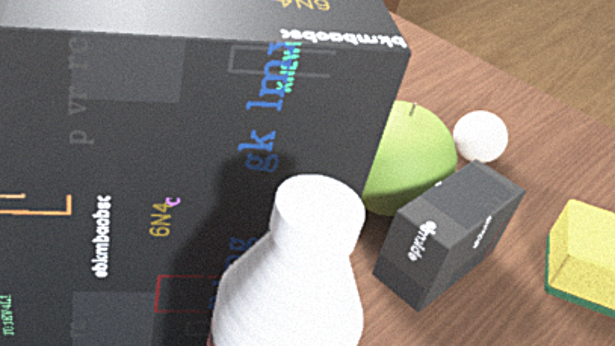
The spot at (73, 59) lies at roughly 10 inches from the camera.
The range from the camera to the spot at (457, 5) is 100 inches.
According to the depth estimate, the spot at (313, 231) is 9 inches from the camera.
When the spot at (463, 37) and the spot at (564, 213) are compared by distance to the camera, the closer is the spot at (564, 213).
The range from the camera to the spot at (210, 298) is 14 inches.
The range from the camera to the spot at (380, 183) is 19 inches.
